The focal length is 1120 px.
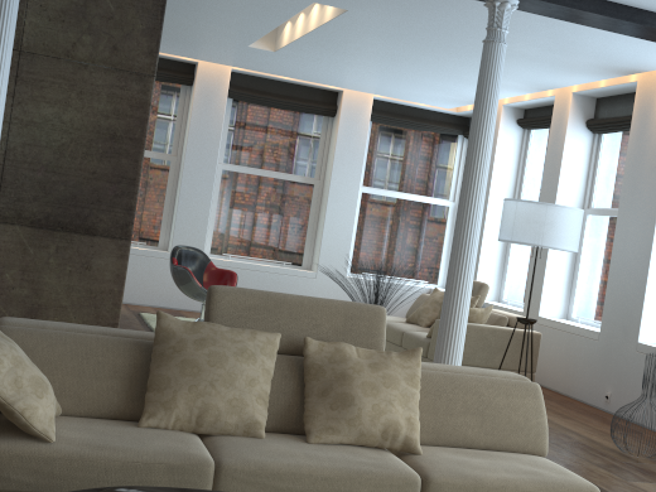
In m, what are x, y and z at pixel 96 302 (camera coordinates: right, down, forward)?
(-1.38, 0.34, 6.94)

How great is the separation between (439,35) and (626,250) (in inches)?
99.2

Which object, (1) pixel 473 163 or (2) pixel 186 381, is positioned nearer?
(2) pixel 186 381

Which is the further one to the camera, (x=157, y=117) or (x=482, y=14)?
(x=157, y=117)

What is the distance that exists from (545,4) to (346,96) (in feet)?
23.5

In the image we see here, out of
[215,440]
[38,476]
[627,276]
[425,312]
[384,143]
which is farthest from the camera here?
[384,143]

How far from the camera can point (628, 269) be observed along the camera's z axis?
9.68m

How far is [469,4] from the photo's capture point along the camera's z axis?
8016 mm

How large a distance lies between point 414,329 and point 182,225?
399 cm

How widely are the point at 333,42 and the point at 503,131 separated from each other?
3.24 meters

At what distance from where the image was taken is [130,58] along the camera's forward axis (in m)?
6.91

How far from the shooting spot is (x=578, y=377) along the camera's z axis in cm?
1031

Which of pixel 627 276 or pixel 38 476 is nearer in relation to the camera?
pixel 38 476

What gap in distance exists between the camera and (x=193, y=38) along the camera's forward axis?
11.9 m

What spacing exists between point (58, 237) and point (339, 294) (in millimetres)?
7691

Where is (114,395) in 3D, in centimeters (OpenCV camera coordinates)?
(-83, 58, 448)

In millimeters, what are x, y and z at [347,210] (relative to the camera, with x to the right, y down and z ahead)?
(255, -457, 14295)

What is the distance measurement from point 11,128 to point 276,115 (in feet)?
25.5

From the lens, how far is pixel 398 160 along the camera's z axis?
1480cm

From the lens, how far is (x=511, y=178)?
43.2 feet

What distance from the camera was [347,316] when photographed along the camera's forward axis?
4.89m

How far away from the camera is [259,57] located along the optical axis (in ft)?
41.0

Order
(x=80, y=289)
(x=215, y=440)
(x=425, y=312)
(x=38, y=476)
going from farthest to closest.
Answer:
1. (x=425, y=312)
2. (x=80, y=289)
3. (x=215, y=440)
4. (x=38, y=476)
